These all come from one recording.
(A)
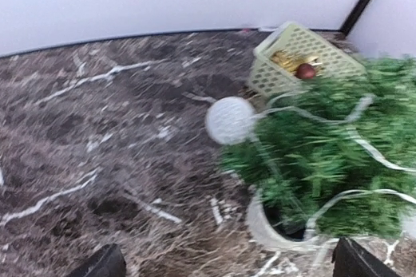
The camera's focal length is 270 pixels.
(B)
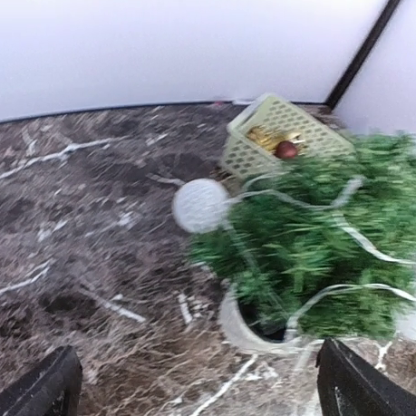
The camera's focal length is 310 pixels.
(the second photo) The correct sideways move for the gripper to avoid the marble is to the right.
